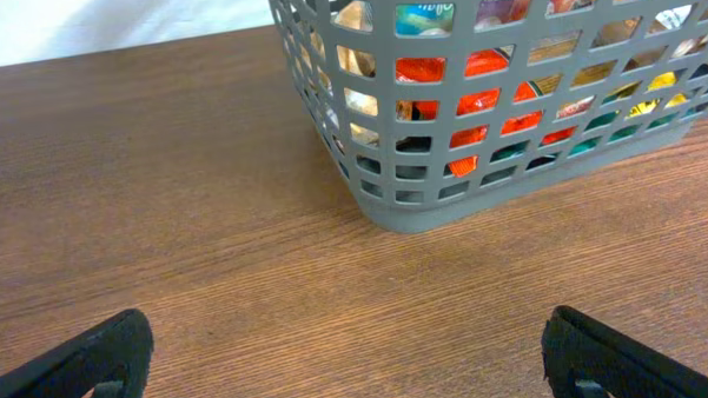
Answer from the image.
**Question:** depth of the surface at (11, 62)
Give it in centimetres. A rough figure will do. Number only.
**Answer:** 51

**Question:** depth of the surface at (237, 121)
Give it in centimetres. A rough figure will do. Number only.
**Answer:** 39

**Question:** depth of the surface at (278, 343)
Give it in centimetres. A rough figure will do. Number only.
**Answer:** 23

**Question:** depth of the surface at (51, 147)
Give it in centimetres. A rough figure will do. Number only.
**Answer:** 37

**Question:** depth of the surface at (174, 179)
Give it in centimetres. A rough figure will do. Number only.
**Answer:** 33

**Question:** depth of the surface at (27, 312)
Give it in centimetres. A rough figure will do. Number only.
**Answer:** 25

